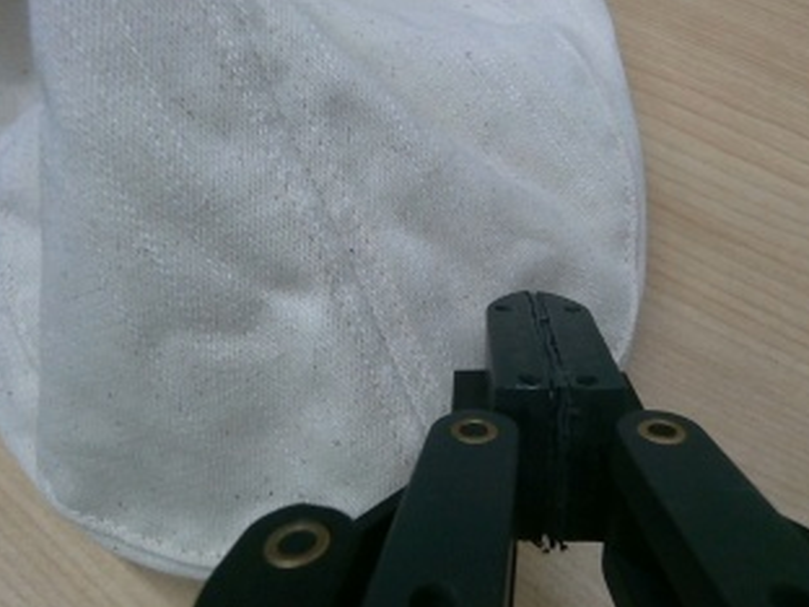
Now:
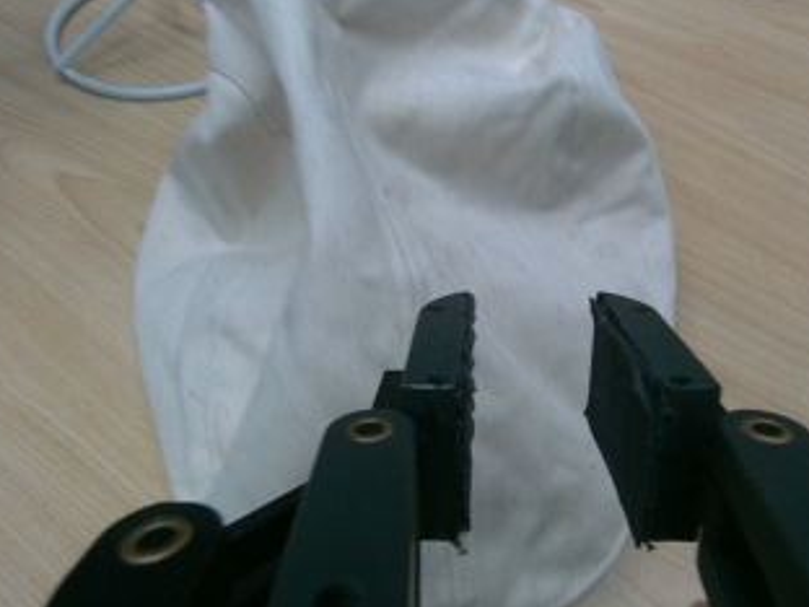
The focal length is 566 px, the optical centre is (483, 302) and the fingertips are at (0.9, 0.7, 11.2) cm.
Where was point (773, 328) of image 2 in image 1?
[781, 165]
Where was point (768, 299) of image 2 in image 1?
[775, 130]
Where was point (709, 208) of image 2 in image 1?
[698, 24]
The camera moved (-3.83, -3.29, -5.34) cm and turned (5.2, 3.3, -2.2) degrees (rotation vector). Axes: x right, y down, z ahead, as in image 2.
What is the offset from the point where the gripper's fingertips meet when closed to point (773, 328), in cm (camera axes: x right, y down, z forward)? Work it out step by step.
In image 1: (781, 165)
Lens distortion: small
Without the rotation = (781, 165) rotated by (-5.2, -3.3, 2.2) degrees = (740, 232)
Shift in y = 232 - 328 = -96 px
Pixels from centre = 232 - 302 = -70 px
Depth = (focal length * move down - pixels from centre * move ahead) / shift = (566 * (-3.29) - (-70) * (-5.34)) / (-96) = (-1862.14 - 373.8) / (-96) = -2235.94 / (-96) = 23.3 cm
Right of the camera = (x - centre x) * depth / focal length = (773 - 483) * 23.3 / 566 = 11.9 cm
Down from the camera = (y - centre y) * depth / focal length = (328 - 302) * 23.3 / 566 = 1.1 cm
Offset = (right, down, depth) - fingertips = (11.9, 1.1, 23.3) - (0.9, 0.7, 11.2) = (11.0, 0.4, 12.1) cm
Would the fingertips close on that exact spot? no
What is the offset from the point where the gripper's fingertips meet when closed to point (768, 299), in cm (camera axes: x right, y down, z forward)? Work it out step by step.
In image 1: (775, 130)
Lens distortion: small
Without the rotation = (775, 130) rotated by (-5.2, -3.3, 2.2) degrees = (734, 199)
Shift in y = 199 - 299 = -100 px
Pixels from centre = 199 - 302 = -103 px
Depth = (focal length * move down - pixels from centre * move ahead) / shift = (566 * (-3.29) - (-103) * (-5.34)) / (-100) = (-1862.14 - 550.02) / (-100) = -2412.16 / (-100) = 24.1 cm
Right of the camera = (x - centre x) * depth / focal length = (768 - 483) * 24.1 / 566 = 12.1 cm
Down from the camera = (y - centre y) * depth / focal length = (299 - 302) * 24.1 / 566 = -0.1 cm
Offset = (right, down, depth) - fingertips = (12.1, -0.1, 24.1) - (0.9, 0.7, 11.2) = (11.2, -0.8, 12.9) cm
Would the fingertips close on that exact spot? no
